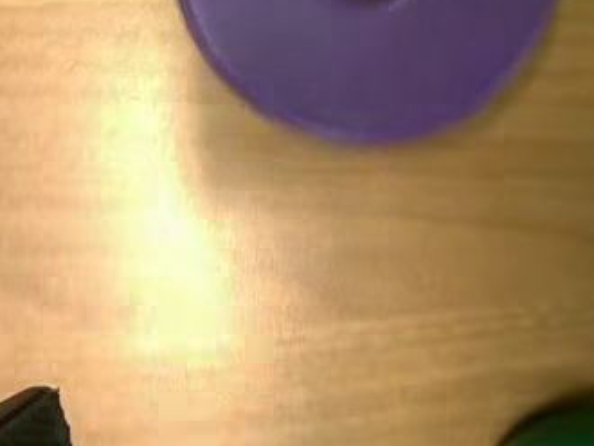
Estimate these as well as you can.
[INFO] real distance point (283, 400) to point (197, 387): 0.022 metres
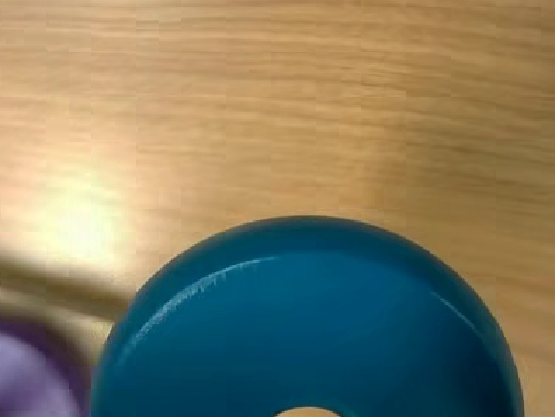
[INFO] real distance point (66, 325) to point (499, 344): 0.168 metres
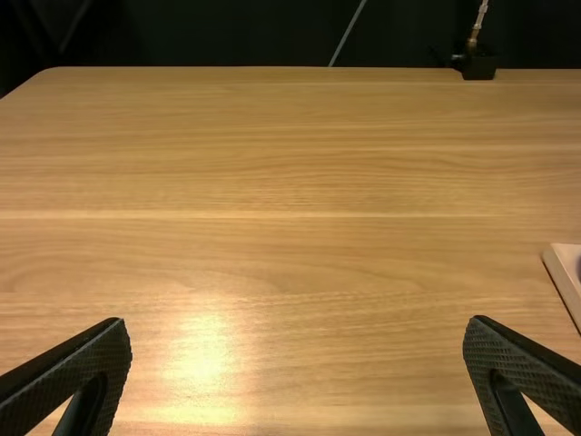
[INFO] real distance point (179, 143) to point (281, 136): 0.116 metres
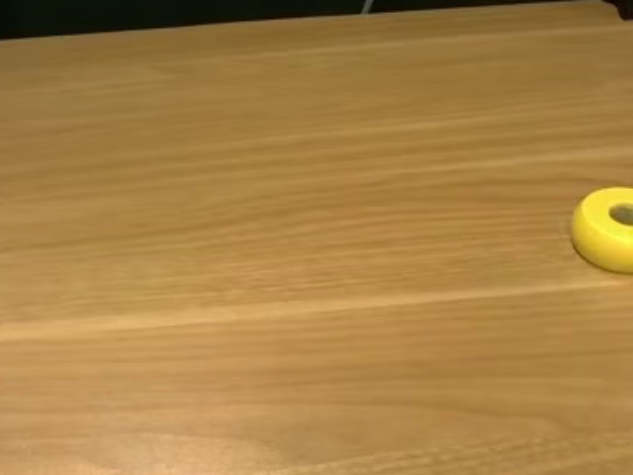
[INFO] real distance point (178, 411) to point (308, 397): 0.051 metres
